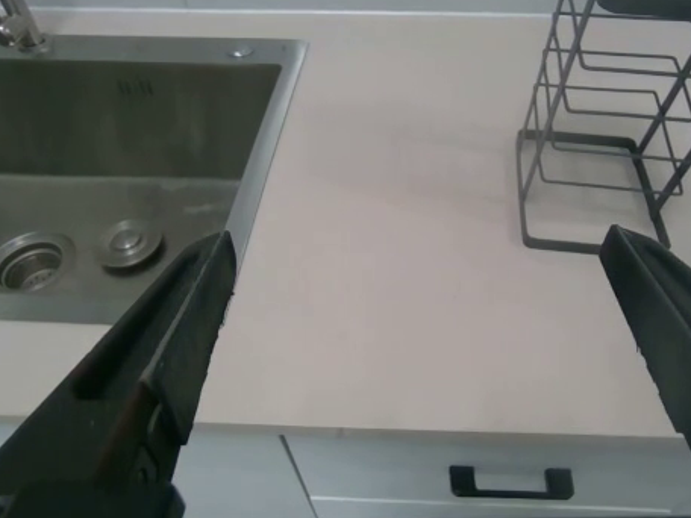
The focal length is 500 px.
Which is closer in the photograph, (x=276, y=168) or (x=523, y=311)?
(x=523, y=311)

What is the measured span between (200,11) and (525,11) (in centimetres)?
45.7

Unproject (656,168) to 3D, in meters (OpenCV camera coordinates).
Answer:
(0.311, -0.090, 0.471)

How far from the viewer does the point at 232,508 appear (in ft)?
1.839

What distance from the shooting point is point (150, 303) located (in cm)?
10.0

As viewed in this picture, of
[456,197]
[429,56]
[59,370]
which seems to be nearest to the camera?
[59,370]

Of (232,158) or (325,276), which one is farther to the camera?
(232,158)

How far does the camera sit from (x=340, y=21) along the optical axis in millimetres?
692

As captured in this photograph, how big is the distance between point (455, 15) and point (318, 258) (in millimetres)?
476

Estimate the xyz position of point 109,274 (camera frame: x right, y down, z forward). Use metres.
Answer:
(-0.296, 0.021, 0.649)

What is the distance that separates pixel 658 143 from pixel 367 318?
14.91 inches

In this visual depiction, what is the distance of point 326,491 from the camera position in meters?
0.476

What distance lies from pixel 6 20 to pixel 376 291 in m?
0.578

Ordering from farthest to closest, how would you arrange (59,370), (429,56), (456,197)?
(429,56)
(456,197)
(59,370)

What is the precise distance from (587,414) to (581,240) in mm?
157

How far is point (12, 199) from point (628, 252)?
832 millimetres

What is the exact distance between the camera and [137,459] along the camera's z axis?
0.258 feet

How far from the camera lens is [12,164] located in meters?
0.755

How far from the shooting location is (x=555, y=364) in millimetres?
337

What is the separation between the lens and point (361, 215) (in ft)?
1.439

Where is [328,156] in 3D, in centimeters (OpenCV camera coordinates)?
(-1.6, -10.1, 49.5)

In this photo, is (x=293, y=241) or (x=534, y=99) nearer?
(x=293, y=241)

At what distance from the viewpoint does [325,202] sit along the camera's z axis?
45.2cm
